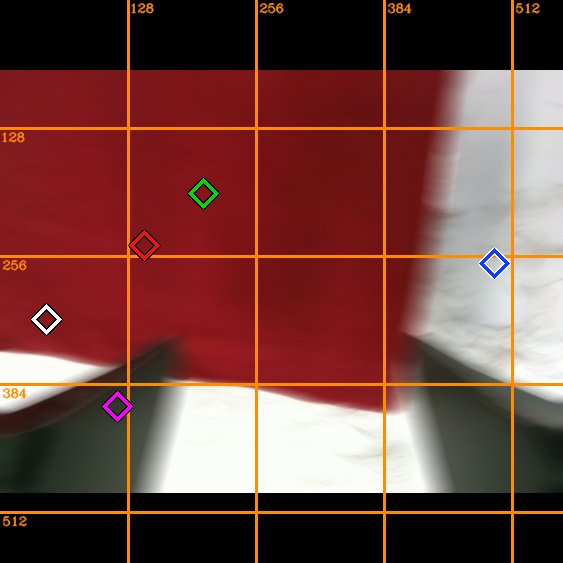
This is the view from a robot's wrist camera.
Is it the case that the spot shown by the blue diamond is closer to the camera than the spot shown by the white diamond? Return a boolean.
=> True
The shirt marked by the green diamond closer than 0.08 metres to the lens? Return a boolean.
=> False
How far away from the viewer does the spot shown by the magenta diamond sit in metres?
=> 0.101 metres.
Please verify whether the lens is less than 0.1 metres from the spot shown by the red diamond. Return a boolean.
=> False
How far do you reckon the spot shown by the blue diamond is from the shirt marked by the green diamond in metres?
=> 0.110 metres.
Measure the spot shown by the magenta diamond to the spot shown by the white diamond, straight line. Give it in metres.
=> 0.121 metres.
